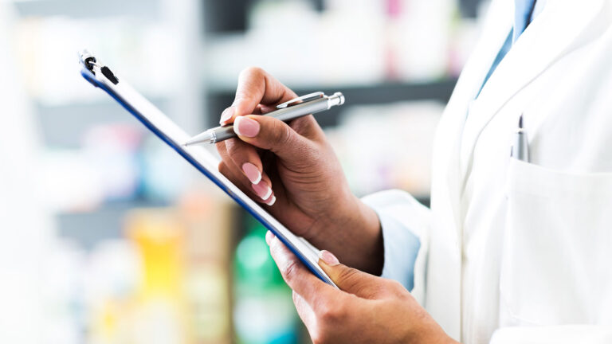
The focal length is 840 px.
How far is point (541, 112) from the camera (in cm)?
67.1
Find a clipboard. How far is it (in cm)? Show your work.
Location: (194, 155)
Endpoints: (79, 55), (337, 287)
Size in pixels = √((337 - 79)² + (287 - 55)²) = 347 px
Actual size ≈ 25.6 cm
Distance = focal length · actual size / size in pixels = 840 · 25.6 / 347 = 62.0 cm
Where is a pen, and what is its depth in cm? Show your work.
Location: (280, 114)
Endpoints: (184, 144), (342, 95)
Size in pixels = √((342 - 184)² + (144 - 95)²) = 165 px
Actual size ≈ 14.0 cm
Distance = focal length · actual size / size in pixels = 840 · 14.0 / 165 = 71.3 cm
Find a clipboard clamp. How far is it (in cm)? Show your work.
Location: (94, 64)
Endpoints: (79, 52), (118, 83)
Size in pixels = √((118 - 79)² + (83 - 52)²) = 50 px
Actual size ≈ 3.5 cm
Distance = focal length · actual size / size in pixels = 840 · 3.5 / 50 = 58.8 cm
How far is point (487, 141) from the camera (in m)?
0.718
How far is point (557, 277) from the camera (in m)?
0.664
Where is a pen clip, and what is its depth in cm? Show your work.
Location: (303, 99)
Endpoints: (276, 107), (323, 93)
Size in pixels = √((323 - 276)² + (107 - 93)²) = 49 px
Actual size ≈ 4.2 cm
Distance = focal length · actual size / size in pixels = 840 · 4.2 / 49 = 72.0 cm
